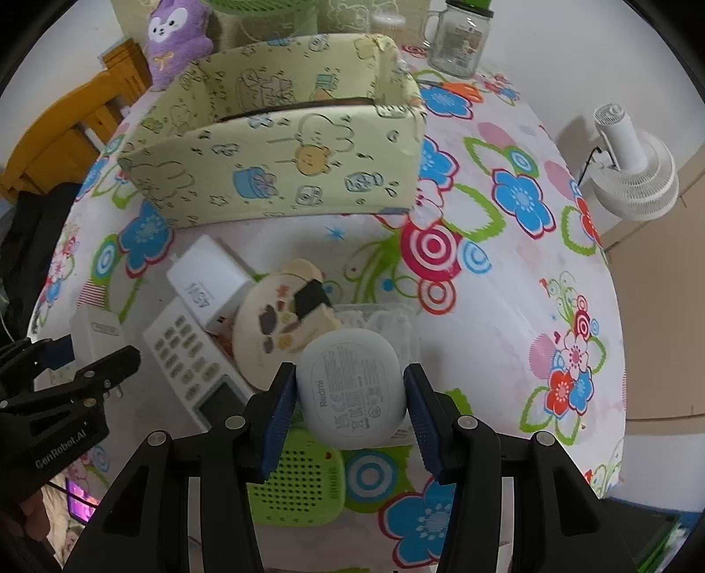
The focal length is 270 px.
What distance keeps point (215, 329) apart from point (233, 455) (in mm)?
124

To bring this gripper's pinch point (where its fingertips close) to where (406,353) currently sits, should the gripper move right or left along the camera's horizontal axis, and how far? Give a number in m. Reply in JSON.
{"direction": "right", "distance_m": 0.033}

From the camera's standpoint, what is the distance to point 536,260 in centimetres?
20.1

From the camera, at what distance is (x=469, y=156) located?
23.3cm

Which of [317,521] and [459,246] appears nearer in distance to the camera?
[317,521]

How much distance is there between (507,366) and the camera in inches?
6.89

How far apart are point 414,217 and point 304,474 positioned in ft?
0.674

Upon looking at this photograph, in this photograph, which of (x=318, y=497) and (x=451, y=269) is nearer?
(x=318, y=497)

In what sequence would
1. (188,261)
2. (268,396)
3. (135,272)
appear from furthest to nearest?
(135,272) → (188,261) → (268,396)

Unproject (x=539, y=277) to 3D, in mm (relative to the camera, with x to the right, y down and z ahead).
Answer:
(166, -22, 196)

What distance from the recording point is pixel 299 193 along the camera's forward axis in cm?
16.9

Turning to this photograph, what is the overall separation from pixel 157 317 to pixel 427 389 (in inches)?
8.11

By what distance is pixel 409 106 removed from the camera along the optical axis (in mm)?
113

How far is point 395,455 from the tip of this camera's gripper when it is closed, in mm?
77

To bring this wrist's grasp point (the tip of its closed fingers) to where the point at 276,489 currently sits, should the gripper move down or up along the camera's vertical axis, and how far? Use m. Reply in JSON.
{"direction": "down", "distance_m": 0.086}

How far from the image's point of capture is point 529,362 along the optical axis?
0.576 feet

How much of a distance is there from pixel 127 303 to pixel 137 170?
0.122 m

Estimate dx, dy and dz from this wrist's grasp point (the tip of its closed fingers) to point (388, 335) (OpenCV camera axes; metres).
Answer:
(0.022, -0.016, 0.032)

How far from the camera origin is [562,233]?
0.211 meters

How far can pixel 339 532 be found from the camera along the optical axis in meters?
0.140

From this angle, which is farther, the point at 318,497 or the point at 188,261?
the point at 188,261

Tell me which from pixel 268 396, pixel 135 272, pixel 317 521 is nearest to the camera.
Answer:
pixel 268 396

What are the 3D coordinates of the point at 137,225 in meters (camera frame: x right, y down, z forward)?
(-0.217, -0.078, 0.205)

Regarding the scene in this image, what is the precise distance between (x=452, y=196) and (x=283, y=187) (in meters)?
0.146

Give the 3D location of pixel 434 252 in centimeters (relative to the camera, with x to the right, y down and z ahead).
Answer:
(6.5, -3.8, 19.9)

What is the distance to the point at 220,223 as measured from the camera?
203mm

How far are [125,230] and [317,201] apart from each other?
21.4 cm
